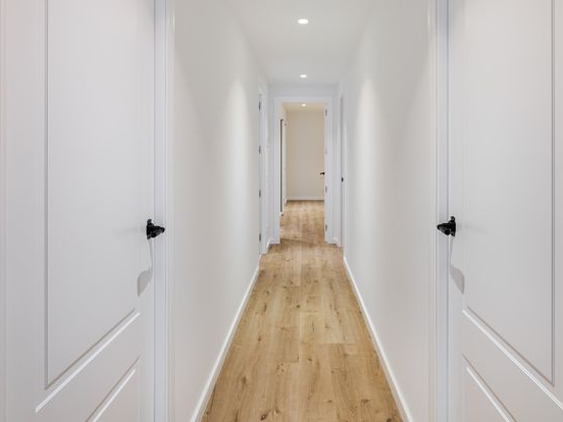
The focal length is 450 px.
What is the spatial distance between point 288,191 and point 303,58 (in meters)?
8.34

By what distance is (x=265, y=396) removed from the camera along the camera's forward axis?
7.96ft

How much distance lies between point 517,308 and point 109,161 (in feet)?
3.40

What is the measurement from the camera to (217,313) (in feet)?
8.94

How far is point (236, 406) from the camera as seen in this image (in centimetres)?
232

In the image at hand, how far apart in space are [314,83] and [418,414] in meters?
5.08

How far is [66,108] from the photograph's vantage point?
3.07 feet

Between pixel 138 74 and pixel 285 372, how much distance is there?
195cm

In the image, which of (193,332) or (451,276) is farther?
(193,332)

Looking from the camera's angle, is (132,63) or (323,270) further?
(323,270)

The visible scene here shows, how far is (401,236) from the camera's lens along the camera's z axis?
2.23 m

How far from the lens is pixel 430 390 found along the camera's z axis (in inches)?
63.5

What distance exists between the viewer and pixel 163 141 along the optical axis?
159cm

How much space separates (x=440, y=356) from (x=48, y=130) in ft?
4.53

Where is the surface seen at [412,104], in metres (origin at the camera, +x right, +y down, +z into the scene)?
(0.56, -0.46, 1.92)

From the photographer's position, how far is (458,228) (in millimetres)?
1454

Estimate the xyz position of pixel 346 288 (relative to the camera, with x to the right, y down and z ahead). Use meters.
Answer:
(0.66, 0.79, 4.54)

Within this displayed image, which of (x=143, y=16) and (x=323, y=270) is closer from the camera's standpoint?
(x=143, y=16)

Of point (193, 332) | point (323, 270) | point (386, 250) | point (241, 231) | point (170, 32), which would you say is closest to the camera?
point (170, 32)

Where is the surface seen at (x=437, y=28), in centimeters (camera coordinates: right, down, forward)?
(54, -63, 154)

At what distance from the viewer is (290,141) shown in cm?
1274

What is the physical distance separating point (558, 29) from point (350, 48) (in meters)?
3.75

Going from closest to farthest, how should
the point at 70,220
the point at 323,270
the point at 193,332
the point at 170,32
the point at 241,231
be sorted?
the point at 70,220 → the point at 170,32 → the point at 193,332 → the point at 241,231 → the point at 323,270
